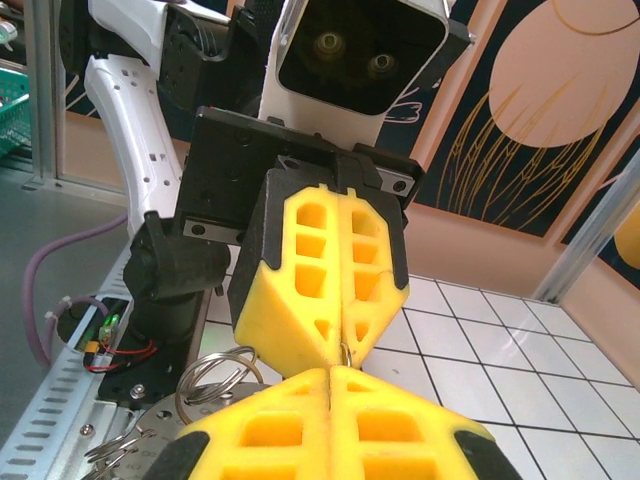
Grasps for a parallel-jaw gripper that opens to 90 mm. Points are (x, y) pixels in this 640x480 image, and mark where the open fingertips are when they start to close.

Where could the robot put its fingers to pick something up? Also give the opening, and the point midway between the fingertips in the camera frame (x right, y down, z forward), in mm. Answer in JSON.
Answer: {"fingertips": [[61, 250], [92, 261]], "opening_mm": 30, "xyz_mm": [-216, 10, 349]}

